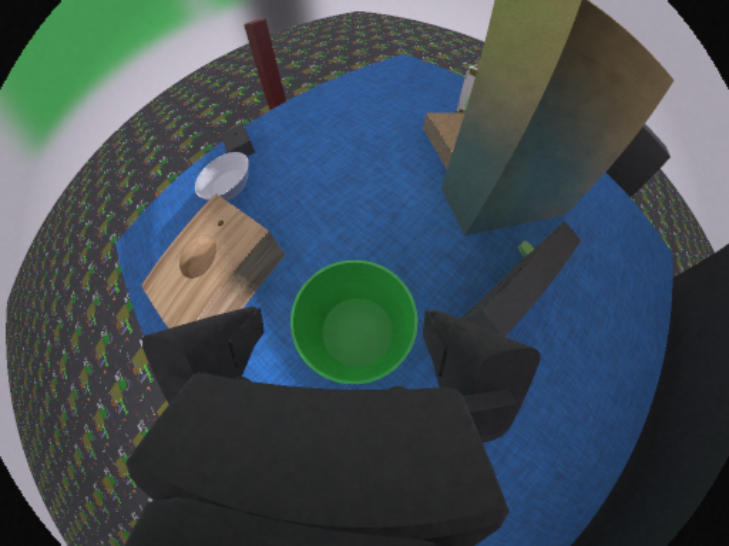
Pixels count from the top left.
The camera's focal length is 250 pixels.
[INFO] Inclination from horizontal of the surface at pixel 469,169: 90°
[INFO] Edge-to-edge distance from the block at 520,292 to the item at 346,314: 4 cm
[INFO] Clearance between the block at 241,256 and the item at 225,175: 2 cm
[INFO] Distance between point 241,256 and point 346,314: 11 cm
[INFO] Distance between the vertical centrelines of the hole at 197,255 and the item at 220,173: 14 cm
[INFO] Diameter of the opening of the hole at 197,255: 5 cm
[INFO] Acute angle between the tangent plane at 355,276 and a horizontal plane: 81°
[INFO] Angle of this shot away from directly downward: 22°
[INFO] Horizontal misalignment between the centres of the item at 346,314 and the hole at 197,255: 17 cm
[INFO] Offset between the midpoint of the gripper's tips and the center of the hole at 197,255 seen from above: 17 cm
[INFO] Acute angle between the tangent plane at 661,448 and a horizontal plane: 90°
